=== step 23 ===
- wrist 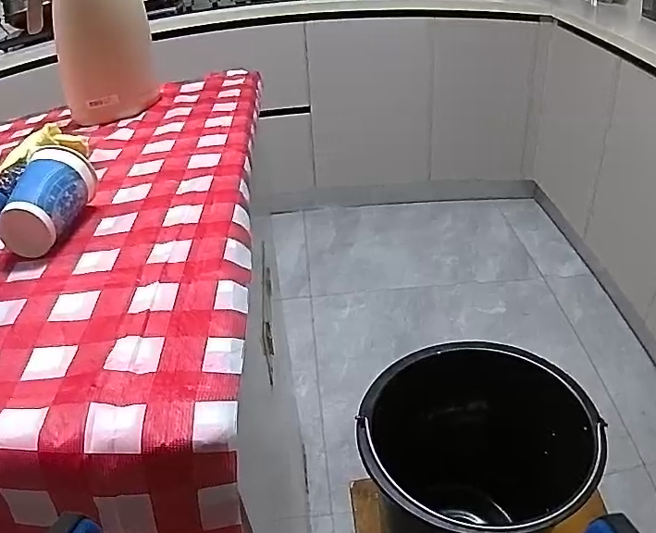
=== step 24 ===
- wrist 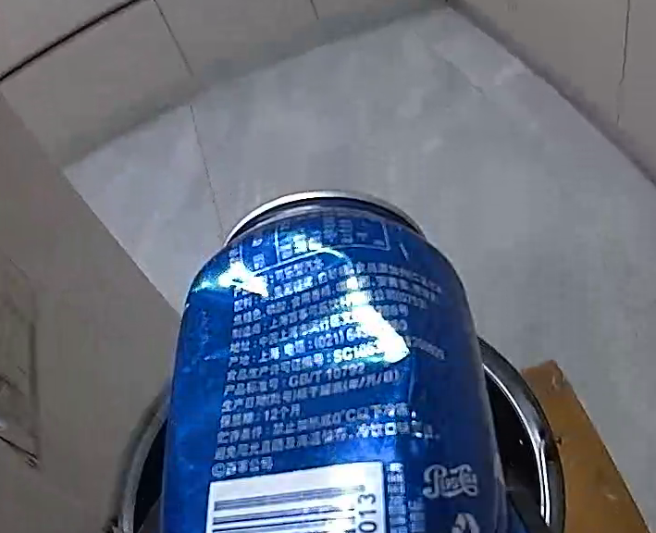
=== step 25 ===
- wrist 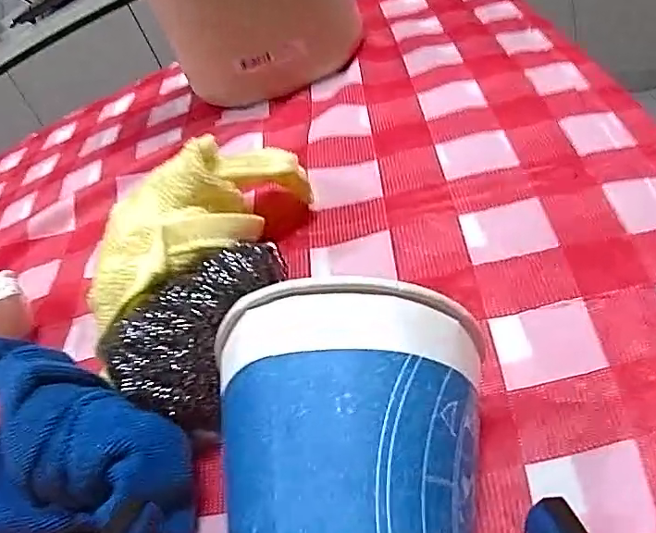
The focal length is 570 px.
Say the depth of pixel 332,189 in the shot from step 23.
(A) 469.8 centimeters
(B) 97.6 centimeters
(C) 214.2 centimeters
(C)
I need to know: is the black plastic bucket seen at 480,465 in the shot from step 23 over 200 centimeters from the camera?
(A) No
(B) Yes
(A)
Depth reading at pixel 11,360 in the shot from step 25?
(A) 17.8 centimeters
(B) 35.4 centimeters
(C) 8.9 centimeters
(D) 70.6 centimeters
(A)
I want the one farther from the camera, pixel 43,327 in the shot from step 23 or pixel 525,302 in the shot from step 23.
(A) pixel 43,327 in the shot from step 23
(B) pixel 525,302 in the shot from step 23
(B)
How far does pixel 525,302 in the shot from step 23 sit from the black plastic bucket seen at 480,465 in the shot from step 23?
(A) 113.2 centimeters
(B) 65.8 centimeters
(A)
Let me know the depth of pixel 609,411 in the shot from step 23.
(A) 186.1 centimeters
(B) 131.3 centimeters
(B)
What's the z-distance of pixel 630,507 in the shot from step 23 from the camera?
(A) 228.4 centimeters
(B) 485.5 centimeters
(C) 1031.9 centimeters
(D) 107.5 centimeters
(D)
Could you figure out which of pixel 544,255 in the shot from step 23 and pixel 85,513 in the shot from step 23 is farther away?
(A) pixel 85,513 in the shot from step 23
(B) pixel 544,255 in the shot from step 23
(B)
